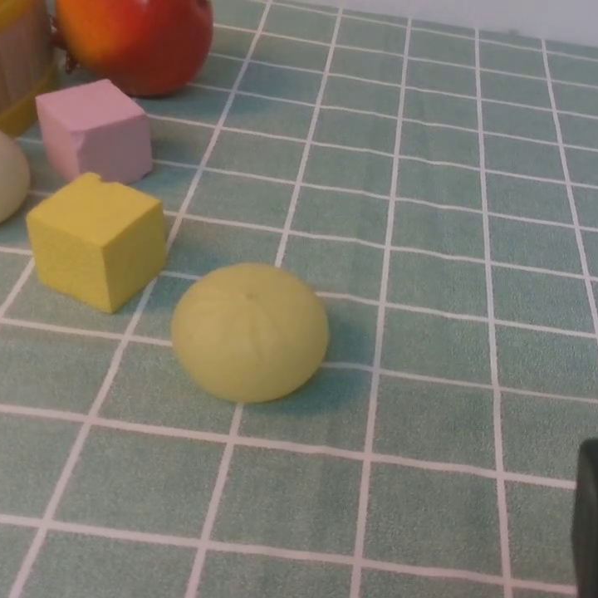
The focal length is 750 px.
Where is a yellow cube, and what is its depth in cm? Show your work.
Position in the image: (96, 225)
Endpoints: (31, 210), (161, 269)
Size in pixels = √((161 − 31)² + (269 − 210)²) = 143 px
True size ≈ 5.4 cm
Distance from the camera = focal length × true size / size in pixels = 750 × 5.4 / 143 = 28.3 cm
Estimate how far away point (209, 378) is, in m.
0.26
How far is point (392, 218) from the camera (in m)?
0.37
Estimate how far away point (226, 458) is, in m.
0.26
